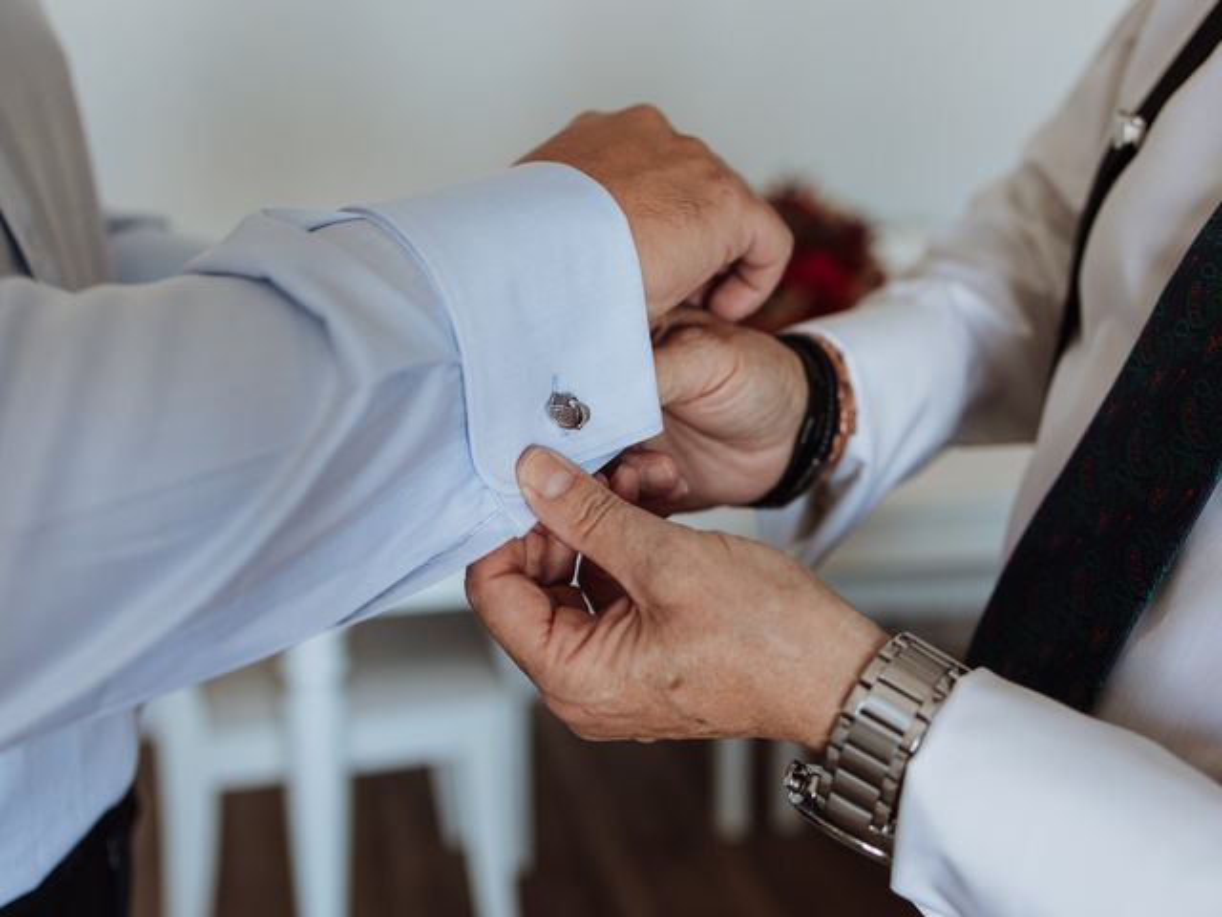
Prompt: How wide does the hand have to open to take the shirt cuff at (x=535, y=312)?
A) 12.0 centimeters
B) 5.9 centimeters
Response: B

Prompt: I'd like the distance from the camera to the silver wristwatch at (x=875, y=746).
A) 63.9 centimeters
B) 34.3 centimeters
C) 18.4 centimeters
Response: A

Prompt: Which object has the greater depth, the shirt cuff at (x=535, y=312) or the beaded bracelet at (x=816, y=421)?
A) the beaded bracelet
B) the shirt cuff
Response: A

